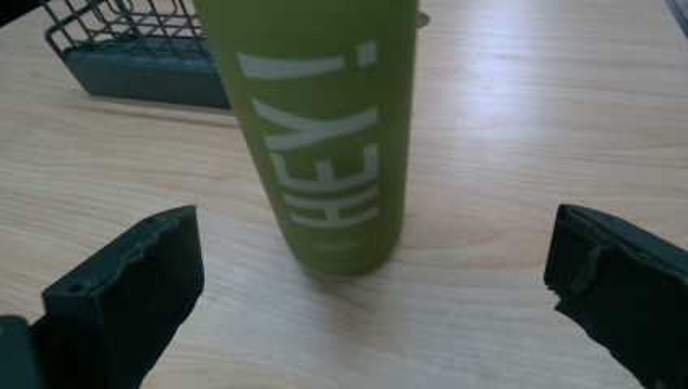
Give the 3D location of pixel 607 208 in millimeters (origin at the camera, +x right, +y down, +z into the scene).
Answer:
(156, 8, 207)

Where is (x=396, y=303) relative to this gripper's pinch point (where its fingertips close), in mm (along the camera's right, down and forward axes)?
(19, 51, 71)

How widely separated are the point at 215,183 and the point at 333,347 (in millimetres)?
145

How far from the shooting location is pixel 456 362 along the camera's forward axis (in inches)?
6.41

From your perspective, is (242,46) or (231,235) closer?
(242,46)

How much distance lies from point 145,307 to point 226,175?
19.9cm

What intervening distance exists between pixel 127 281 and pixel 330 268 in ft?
0.43

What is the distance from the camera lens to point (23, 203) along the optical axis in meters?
0.26

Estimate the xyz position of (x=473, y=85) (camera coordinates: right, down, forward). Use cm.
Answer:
(10.9, -9.2, 29.6)

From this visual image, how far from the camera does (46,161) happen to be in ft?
0.95

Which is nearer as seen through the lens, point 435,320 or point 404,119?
point 404,119

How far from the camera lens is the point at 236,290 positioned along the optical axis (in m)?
0.20

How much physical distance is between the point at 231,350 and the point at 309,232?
0.07m

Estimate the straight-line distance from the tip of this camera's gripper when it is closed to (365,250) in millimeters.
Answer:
69

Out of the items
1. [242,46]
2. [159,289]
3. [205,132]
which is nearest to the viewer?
[159,289]

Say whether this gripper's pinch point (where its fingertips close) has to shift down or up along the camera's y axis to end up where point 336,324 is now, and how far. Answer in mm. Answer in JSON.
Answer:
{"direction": "down", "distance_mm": 60}

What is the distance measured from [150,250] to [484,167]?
216 millimetres

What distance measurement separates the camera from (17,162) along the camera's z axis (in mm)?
293

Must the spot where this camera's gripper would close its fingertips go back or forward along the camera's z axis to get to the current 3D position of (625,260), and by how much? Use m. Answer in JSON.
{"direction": "back", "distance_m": 0.046}

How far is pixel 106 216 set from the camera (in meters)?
0.24

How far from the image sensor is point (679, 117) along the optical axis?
24.7 centimetres

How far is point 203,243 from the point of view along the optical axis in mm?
221

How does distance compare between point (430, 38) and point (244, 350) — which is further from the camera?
point (430, 38)

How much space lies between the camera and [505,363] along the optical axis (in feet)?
0.53

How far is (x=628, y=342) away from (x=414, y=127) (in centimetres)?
21.8

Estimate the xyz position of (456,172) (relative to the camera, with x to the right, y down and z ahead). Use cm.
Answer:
(7.6, -1.4, 23.7)

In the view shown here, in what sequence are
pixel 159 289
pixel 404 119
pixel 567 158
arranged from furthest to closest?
pixel 567 158 > pixel 404 119 > pixel 159 289
